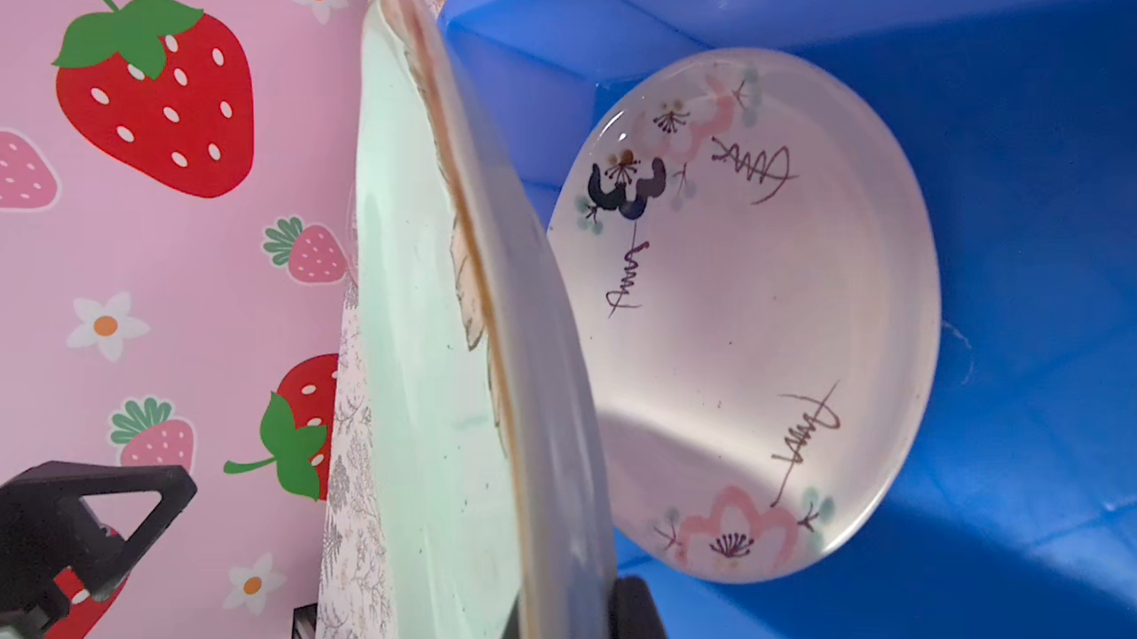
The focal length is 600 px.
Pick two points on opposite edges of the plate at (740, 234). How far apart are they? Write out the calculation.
Physical size ~ 18.4 cm
Opposite edges: (698, 54), (815, 560)
Apparent size = sqrt((815 - 698)**2 + (560 - 54)**2) = 519 px
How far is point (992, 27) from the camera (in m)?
0.188
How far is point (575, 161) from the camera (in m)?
0.308
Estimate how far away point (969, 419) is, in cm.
18.7
